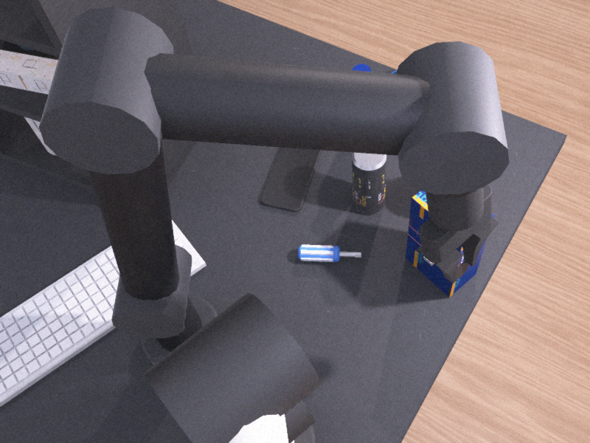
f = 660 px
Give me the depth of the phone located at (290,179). about 115.0 centimetres
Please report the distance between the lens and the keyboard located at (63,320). about 104.1 centimetres
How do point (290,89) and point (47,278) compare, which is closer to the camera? point (290,89)
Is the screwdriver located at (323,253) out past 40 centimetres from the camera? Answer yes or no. yes
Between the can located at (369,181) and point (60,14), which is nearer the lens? point (60,14)
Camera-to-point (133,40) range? about 52.2 centimetres
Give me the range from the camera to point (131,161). about 54.3 centimetres
